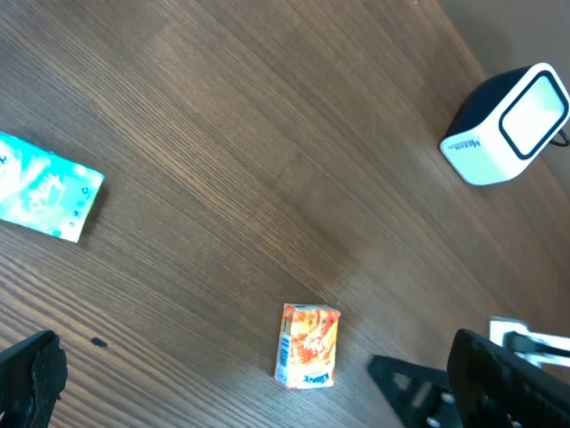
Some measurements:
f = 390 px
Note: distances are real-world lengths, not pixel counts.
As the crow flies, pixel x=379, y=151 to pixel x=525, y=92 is 17.2 cm.
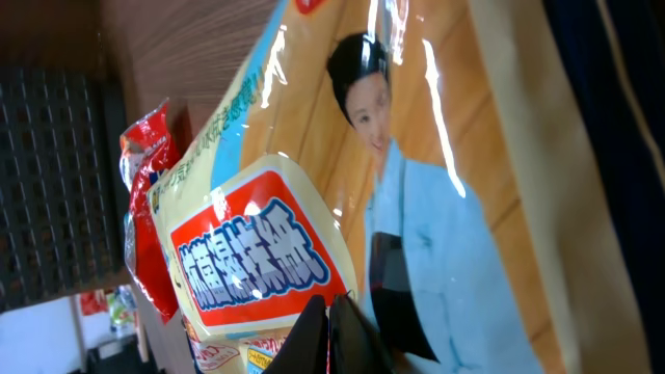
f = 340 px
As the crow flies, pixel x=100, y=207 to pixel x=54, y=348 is 213.5 cm.
